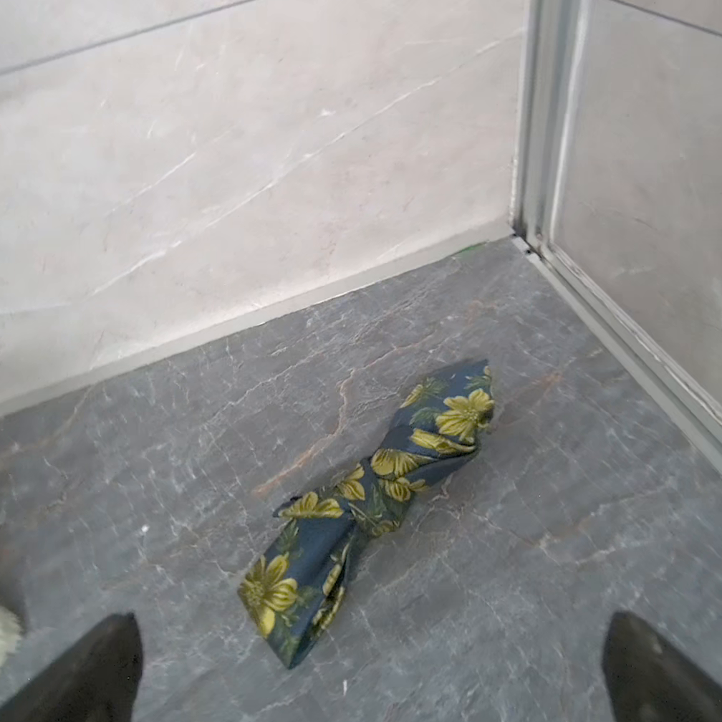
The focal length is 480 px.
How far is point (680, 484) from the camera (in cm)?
29.3
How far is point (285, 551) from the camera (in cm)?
27.8
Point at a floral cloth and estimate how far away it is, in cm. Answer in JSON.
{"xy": [297, 579], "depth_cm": 26.9}
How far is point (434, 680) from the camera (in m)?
0.250
